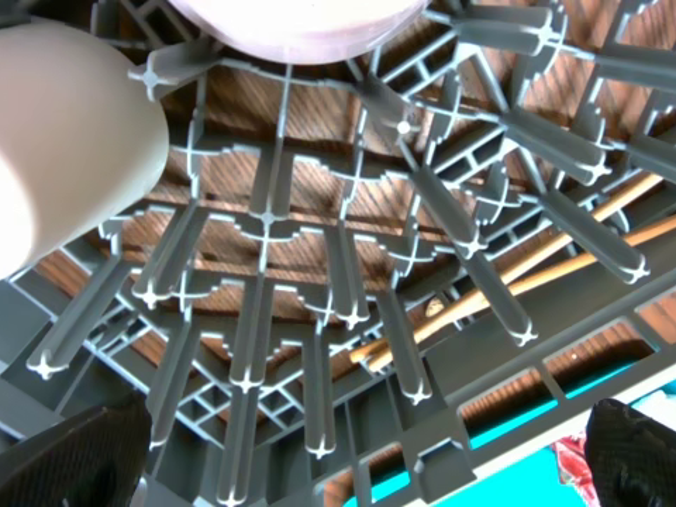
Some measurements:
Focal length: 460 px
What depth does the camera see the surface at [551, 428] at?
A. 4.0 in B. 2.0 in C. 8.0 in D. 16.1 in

C

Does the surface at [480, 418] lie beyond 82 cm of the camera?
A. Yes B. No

B

